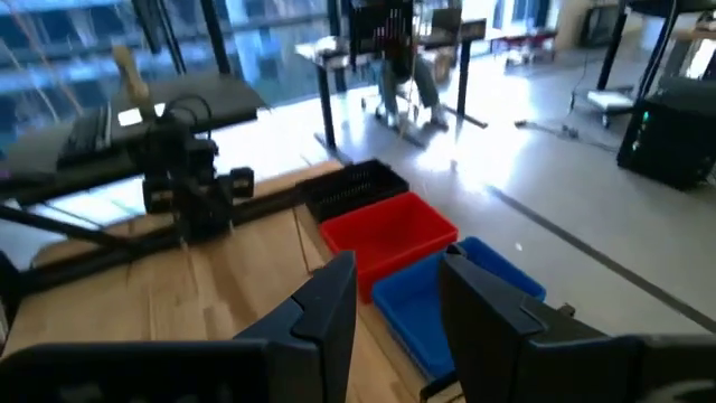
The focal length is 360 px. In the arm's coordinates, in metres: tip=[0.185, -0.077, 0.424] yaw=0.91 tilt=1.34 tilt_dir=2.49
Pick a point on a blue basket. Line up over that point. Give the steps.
Blue basket: at (406, 298)
Where the gripper would land: below the picture
Gap right in the picture ≈ 0.028 m
Gap up in the picture ≈ 0.228 m
Picture right, in the arm's axes = (cos(yaw), sin(yaw)) = (cos(0.91), sin(0.91)) = (0.614, 0.790)
Picture up, in the arm's axes = (-sin(yaw), cos(yaw)) = (-0.790, 0.614)
Move = gap right × picture right + gap up × picture up = 0.028 × (0.614, 0.790) + 0.228 × (-0.790, 0.614) = (-0.163, 0.162) m
New position = tip + move = (0.185, -0.077) + (-0.163, 0.162) = (0.022, 0.085) m
Distance to move = √((-0.163)² + 0.162²) = 0.230 m
Lined up already (within 0.02 m)? 0.230 ≥ 0.02, so no
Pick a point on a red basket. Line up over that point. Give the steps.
Red basket: at (396, 230)
Where the gripper would land: below the picture
Gap right in the picture ≈ 0.025 m
Gap up in the picture ≈ 0.357 m
Picture right, in the arm's axes = (cos(yaw), sin(yaw)) = (cos(0.91), sin(0.91)) = (0.614, 0.790)
Picture up, in the arm's axes = (-sin(yaw), cos(yaw)) = (-0.790, 0.614)
Move = gap right × picture right + gap up × picture up = 0.025 × (0.614, 0.790) + 0.357 × (-0.790, 0.614) = (-0.267, 0.239) m
New position = tip + move = (0.185, -0.077) + (-0.267, 0.239) = (-0.082, 0.162) m
Distance to move = √((-0.267)² + 0.239²) = 0.358 m
Lined up already (within 0.02 m)? 0.358 ≥ 0.02, so no
